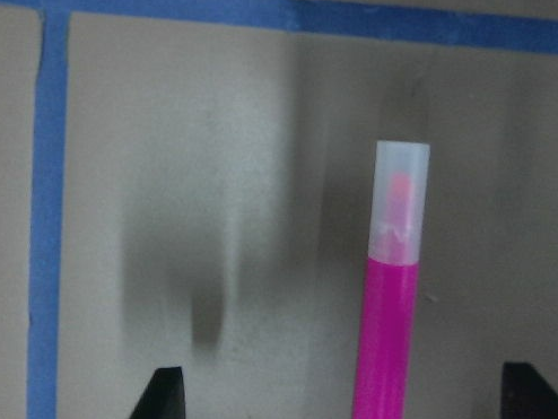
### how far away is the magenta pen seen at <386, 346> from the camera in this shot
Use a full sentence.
In this image, the depth of the magenta pen seen at <386, 346> is roughly 16 centimeters.

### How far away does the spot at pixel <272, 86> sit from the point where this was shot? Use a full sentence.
In this image, the depth of the spot at pixel <272, 86> is roughly 16 centimeters.

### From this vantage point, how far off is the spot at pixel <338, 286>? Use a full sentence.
Relative to the camera, the spot at pixel <338, 286> sits at a depth of 17 centimeters.

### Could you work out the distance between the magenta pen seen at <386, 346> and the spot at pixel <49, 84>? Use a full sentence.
Measured in 3D, the distance from the magenta pen seen at <386, 346> to the spot at pixel <49, 84> is 13 centimeters.

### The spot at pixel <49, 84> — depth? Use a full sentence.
Relative to the camera, the spot at pixel <49, 84> sits at a depth of 16 centimeters.

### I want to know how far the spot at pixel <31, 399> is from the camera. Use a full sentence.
From where the picture was taken, the spot at pixel <31, 399> is about 18 centimeters away.

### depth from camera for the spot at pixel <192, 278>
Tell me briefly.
The spot at pixel <192, 278> sits 17 centimeters from the camera.

